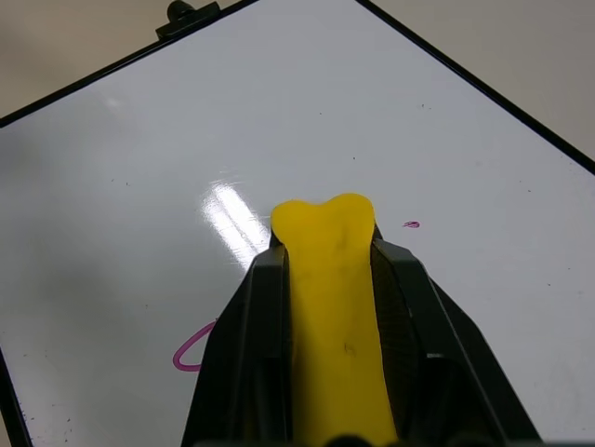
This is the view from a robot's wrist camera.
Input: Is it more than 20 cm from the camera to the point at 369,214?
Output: Nope
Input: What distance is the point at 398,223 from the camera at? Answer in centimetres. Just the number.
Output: 14.0
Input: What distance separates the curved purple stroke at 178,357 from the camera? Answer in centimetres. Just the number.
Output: 12.2
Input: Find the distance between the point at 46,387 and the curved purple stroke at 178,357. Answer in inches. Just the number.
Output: 1.7
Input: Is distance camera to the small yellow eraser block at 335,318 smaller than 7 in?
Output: Yep
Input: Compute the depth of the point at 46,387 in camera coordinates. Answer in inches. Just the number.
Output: 4.7
